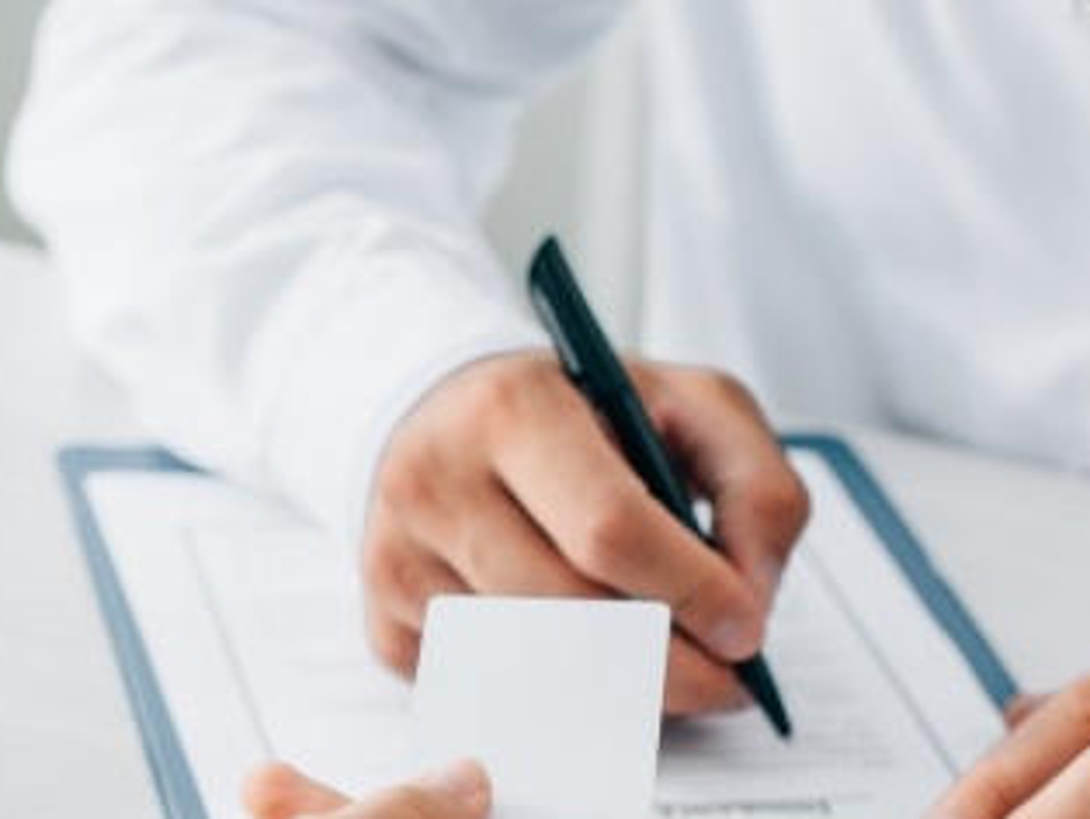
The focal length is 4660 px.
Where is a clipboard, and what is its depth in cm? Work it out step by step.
Pixel: (727, 782)
Endpoints: (102, 609), (921, 803)
Size in the image = sqrt((921 - 102)^2 + (803 - 609)^2) = 842 px
Actual size: about 19.7 cm
Depth = focal length * actual size / size in the image = 4660 * 19.7 / 842 = 109.0 cm
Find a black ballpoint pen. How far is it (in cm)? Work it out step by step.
Pixel: (630, 425)
Endpoints: (539, 248), (789, 730)
Size in the image = sqrt((789 - 539)^2 + (730 - 248)^2) = 543 px
Actual size: about 13.2 cm
Depth = focal length * actual size / size in the image = 4660 * 13.2 / 543 = 113.3 cm
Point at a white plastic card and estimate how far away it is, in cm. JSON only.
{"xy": [546, 713], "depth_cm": 100.4}
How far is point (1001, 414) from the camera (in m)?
1.359
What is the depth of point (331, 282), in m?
1.218
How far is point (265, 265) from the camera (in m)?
1.230
